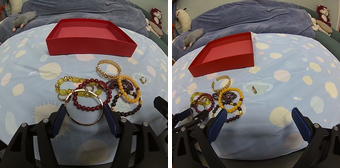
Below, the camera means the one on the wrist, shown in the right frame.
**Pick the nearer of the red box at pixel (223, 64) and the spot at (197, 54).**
Pretty sure it's the red box at pixel (223, 64).

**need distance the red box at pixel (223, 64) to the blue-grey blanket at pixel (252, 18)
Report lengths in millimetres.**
They're about 1188 millimetres apart.

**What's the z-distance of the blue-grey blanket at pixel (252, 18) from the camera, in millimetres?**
Approximately 928 millimetres.

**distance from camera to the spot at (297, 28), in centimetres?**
77 centimetres.

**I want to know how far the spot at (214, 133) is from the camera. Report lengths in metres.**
About 0.07 metres from the camera.

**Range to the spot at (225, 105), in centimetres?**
Approximately 17 centimetres.

